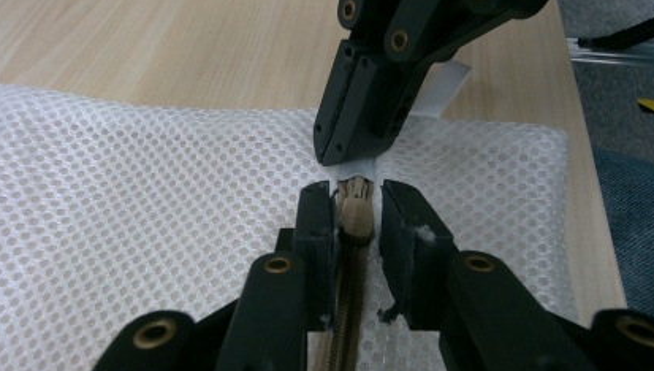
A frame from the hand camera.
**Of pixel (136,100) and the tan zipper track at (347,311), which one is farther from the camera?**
pixel (136,100)

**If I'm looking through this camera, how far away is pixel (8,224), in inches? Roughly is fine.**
5 in

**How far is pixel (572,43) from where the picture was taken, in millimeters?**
1074 mm

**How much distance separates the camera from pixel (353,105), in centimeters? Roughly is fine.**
10 cm

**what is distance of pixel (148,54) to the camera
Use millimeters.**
170 mm

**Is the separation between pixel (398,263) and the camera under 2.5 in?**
no

